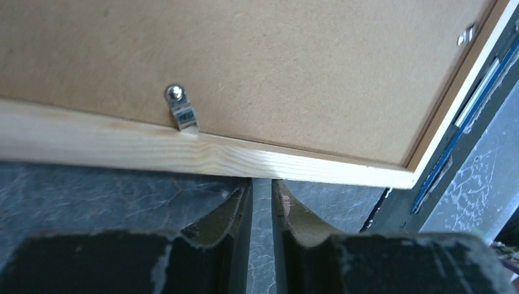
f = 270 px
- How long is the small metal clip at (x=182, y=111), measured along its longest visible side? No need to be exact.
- 0.02 meters.
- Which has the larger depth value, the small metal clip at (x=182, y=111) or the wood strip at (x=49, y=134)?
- The small metal clip.
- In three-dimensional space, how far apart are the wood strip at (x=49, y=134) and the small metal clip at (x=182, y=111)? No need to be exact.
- 0.05 meters.
